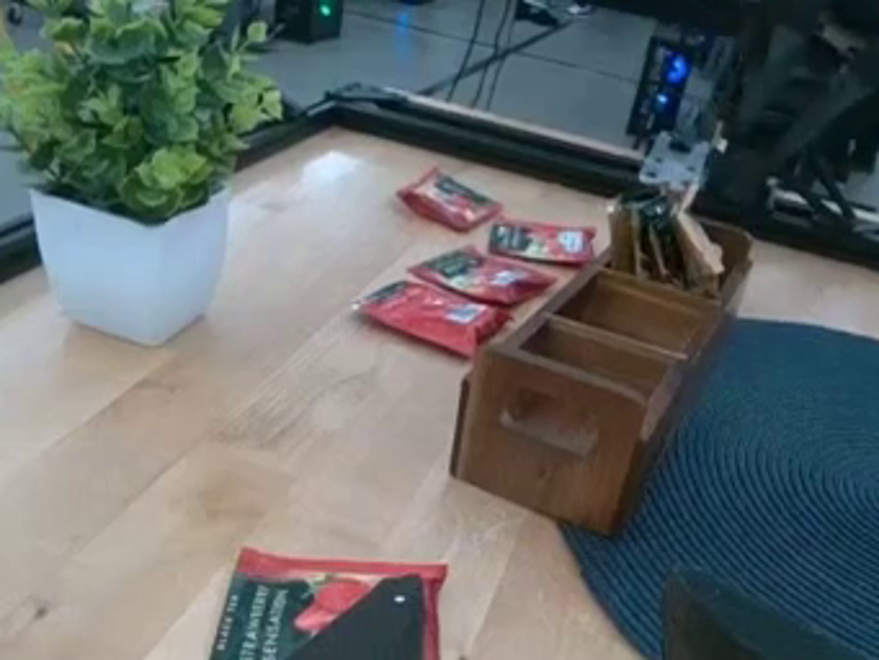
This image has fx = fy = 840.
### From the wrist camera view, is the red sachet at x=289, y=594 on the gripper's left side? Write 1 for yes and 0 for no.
1

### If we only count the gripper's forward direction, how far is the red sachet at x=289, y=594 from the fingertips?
6.4in.

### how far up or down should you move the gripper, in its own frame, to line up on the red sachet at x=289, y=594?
3.7in down.

